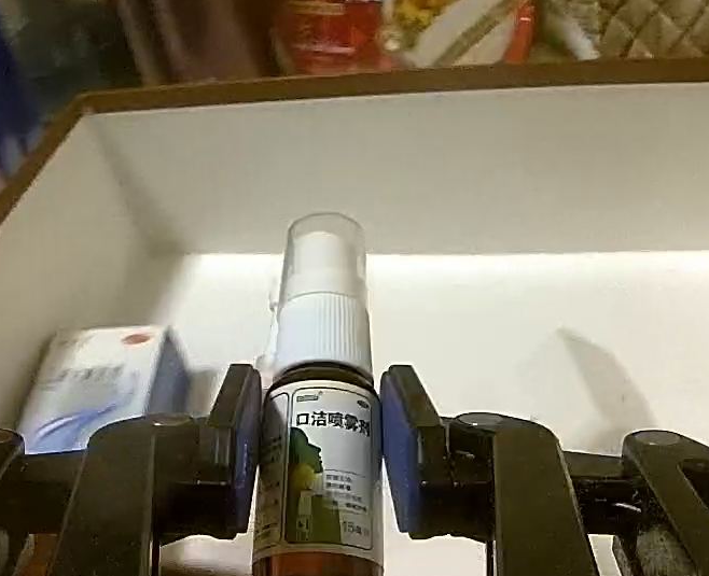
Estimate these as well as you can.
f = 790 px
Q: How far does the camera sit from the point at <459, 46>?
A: 517 mm
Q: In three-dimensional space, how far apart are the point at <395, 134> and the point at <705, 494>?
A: 314 mm
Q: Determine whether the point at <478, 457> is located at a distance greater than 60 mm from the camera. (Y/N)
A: Y
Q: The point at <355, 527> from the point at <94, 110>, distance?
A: 357 mm
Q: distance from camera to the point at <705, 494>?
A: 84 mm
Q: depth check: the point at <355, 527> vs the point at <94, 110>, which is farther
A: The point at <94, 110>
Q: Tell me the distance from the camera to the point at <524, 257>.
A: 423 mm
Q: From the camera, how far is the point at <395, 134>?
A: 382 mm
